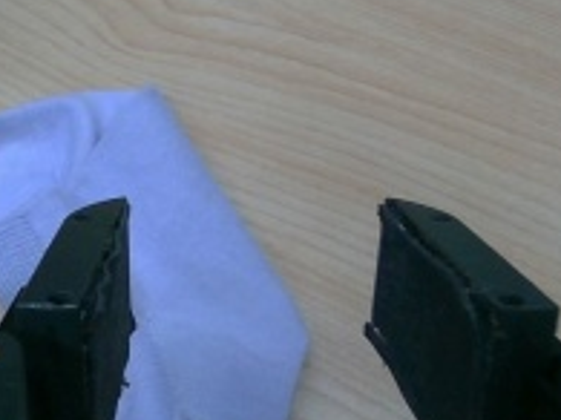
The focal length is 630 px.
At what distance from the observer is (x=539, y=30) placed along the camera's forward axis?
9.65 inches

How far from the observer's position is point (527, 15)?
249 millimetres

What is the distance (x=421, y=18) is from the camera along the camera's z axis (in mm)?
245

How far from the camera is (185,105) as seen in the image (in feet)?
0.695

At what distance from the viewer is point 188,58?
22.5cm

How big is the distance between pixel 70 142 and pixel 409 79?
11.9 cm

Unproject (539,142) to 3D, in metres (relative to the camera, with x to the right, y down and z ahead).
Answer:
(0.083, -0.022, 0.214)

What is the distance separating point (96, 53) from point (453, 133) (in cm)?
12.8

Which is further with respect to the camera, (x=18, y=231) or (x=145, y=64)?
(x=145, y=64)

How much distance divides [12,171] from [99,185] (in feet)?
0.101

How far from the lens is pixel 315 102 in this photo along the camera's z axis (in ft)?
0.711

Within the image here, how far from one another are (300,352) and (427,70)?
0.399 feet

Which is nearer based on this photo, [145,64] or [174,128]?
[174,128]

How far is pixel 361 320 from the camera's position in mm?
173

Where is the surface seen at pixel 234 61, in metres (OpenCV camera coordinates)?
(-0.017, -0.053, 0.225)

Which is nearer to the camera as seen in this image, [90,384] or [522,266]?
[90,384]

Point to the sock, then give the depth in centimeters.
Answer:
[211,338], 15.5 centimeters

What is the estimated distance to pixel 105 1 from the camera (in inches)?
9.41
